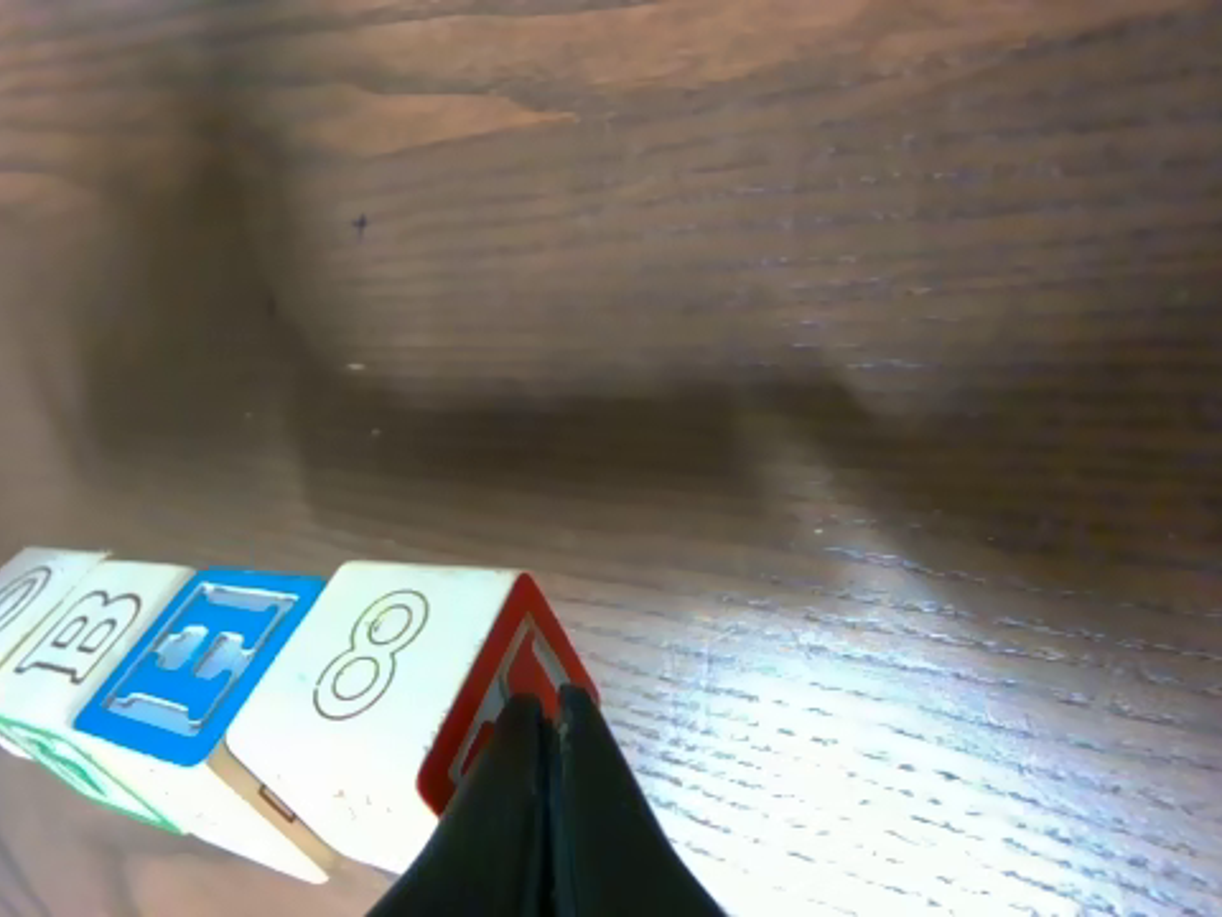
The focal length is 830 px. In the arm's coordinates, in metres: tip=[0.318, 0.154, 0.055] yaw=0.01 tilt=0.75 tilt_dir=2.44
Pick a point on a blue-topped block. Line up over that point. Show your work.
Blue-topped block: pixel (164, 709)
Where the gripper would land: (736, 662)
Offset right in the image ≈ -0.047 m
Offset up in the image ≈ 0.000 m
Image right, in the arm's axes = (cos(yaw), sin(yaw)) = (cos(0.01), sin(0.01)) = (1.000, 0.010)
Image up, in the arm's axes = (-sin(yaw), cos(yaw)) = (-0.010, 1.000)
Move = offset right · image right + offset up · image up = -0.047 · (1.000, 0.010) + 0.000 · (-0.010, 1.000) = (-0.047, 0.000) m
New position = tip + move = (0.318, 0.154) + (-0.047, 0.000) = (0.271, 0.154) m
Length of the move = √((-0.047)² + 0.000²) = 0.047 m
Lined up to begin with (within 0.02 m)? 0.047 ≥ 0.02, so no
